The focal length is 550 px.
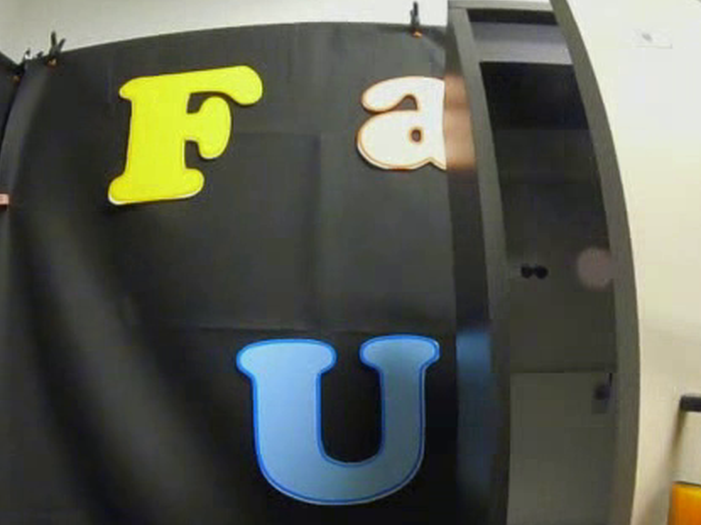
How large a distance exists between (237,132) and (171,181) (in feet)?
0.510

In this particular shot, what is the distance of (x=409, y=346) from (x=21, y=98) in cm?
98.8

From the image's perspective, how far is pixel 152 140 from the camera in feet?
3.087

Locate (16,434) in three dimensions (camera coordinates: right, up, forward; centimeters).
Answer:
(-58.6, -31.6, 76.6)

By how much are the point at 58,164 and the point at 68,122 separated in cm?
10.9

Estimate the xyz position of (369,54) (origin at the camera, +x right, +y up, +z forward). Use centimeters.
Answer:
(4.3, 47.9, 101.9)

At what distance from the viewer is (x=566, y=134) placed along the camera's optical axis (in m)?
0.719

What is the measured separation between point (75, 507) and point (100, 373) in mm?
280

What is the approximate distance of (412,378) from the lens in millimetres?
824

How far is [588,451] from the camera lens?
609 mm

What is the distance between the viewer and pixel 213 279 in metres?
0.872

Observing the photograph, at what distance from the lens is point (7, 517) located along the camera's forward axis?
70.6 cm

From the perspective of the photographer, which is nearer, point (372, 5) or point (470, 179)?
point (470, 179)

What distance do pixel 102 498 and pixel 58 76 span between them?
977 mm

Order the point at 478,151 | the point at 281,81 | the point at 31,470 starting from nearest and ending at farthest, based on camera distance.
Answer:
1. the point at 478,151
2. the point at 31,470
3. the point at 281,81

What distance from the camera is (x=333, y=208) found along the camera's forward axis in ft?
2.988

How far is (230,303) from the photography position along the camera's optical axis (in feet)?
2.826

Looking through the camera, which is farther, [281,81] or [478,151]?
[281,81]

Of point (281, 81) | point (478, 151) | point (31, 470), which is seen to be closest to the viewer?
point (478, 151)

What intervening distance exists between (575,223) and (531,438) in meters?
0.326

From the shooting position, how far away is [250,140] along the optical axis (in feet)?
3.102

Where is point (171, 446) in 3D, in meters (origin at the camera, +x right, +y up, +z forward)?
(-0.294, -0.334, 0.797)

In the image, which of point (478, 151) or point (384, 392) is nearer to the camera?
point (478, 151)
